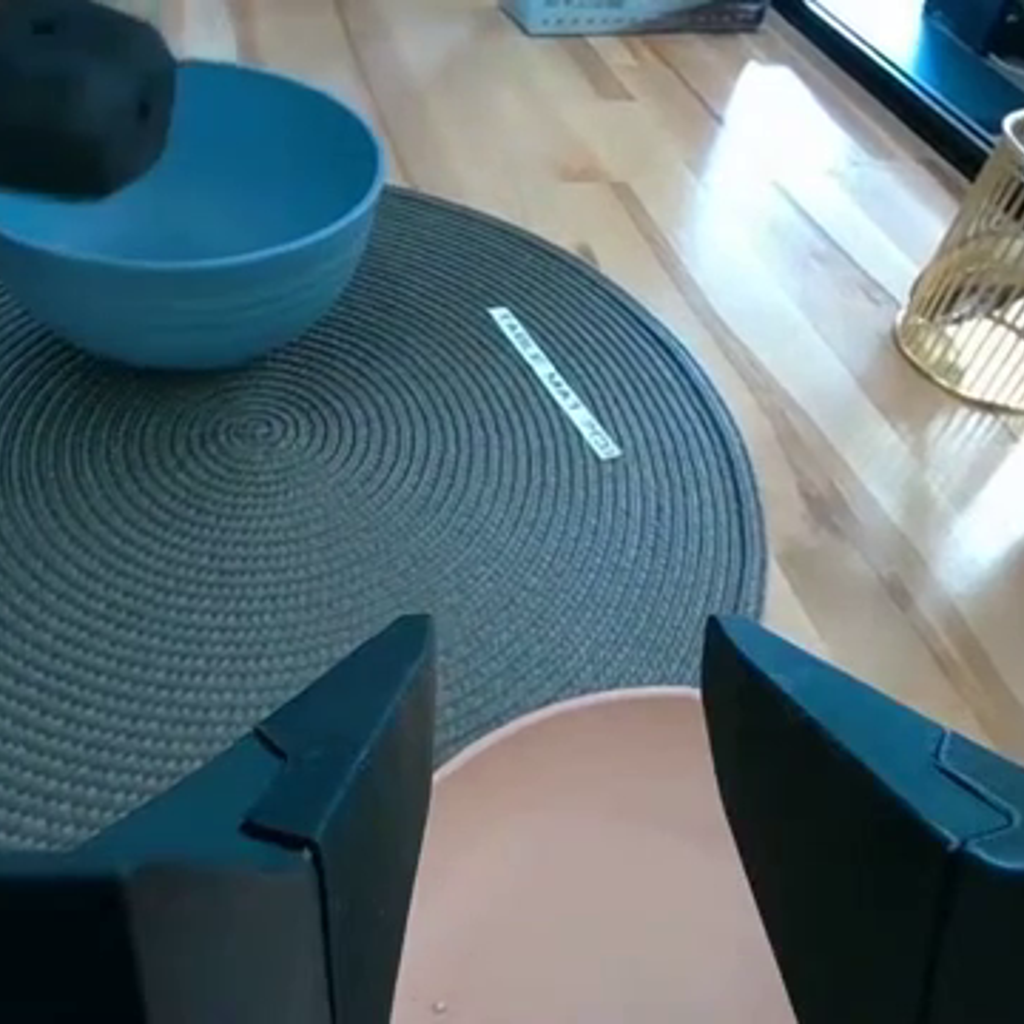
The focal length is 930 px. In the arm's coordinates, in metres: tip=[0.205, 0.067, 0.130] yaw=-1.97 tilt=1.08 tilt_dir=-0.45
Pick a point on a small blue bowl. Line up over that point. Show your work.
Small blue bowl: pixel (183, 271)
Going straight down, the gripper lands at: (494, 991)
Error right in the image ≈ -0.104 m
Error up in the image ≈ 0.187 m
Image right, in the arm's axes = (cos(yaw), sin(yaw)) = (cos(-1.97), sin(-1.97)) = (-0.389, -0.921)
Image up, in the arm's axes = (-sin(yaw), cos(yaw)) = (0.921, -0.389)
Move = error right * image right + error up * image up = -0.104 * (-0.389, -0.921) + 0.187 * (0.921, -0.389) = (0.213, 0.023) m
Target = tip + move = (0.205, 0.067) + (0.213, 0.023) = (0.418, 0.090) m
Distance to move = sqrt(0.213^2 + 0.023^2) = 0.214 m
Lined up before moving (within 0.02 m)? 0.214 >= 0.02, so no
